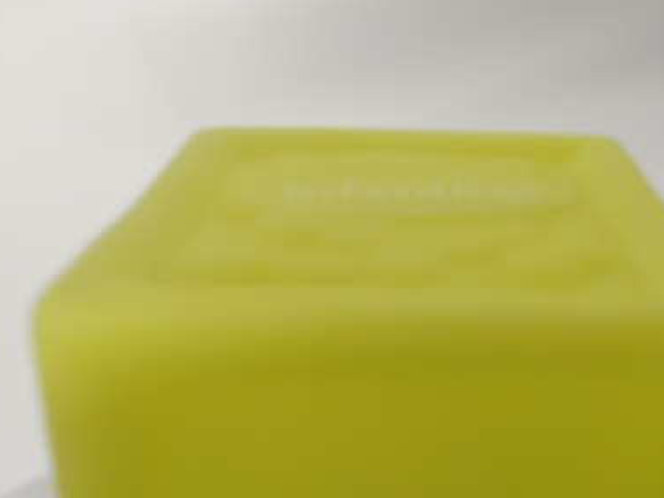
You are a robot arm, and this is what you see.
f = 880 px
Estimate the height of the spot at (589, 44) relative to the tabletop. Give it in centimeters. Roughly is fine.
0

